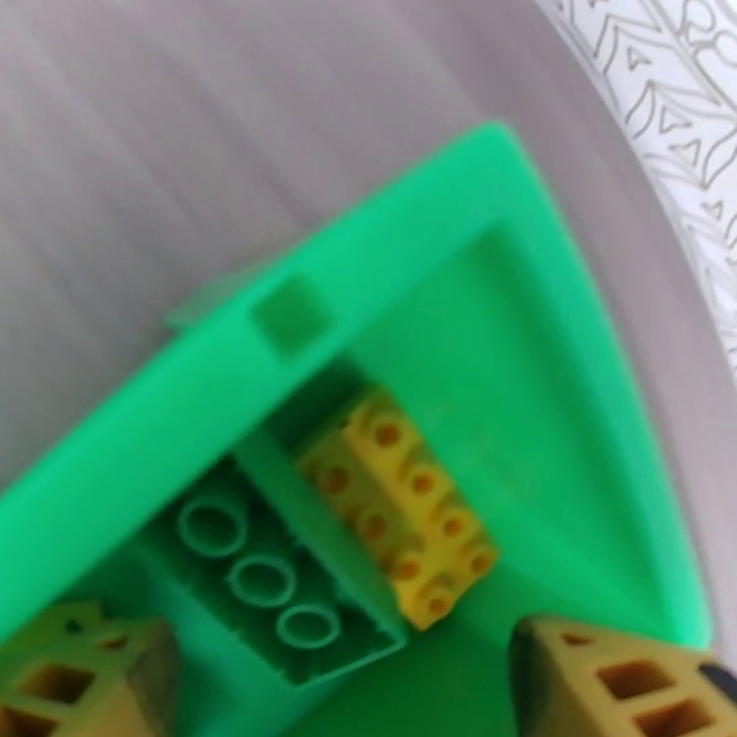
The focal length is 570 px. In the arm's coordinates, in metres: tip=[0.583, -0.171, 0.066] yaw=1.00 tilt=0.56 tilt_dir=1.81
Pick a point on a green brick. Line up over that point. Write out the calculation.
Green brick: pixel (273, 590)
Where the gripper would land: (295, 591)
Offset right in the picture ≈ -0.004 m
Offset up in the picture ≈ 0.001 m
Picture right, in the arm's axes = (cos(yaw), sin(yaw)) = (cos(1.00), sin(1.00)) = (0.540, 0.841)
Picture up, in the arm's axes = (-sin(yaw), cos(yaw)) = (-0.841, 0.540)
Move = offset right · picture right + offset up · picture up = -0.004 · (0.540, 0.841) + 0.001 · (-0.841, 0.540) = (-0.003, -0.003) m
Goal = tip + move = (0.583, -0.171) + (-0.003, -0.003) = (0.580, -0.174) m
Length of the move = √((-0.003)² + (-0.003)²) = 0.004 m
Lined up already (within 0.02 m)? 0.004 < 0.02, so yes
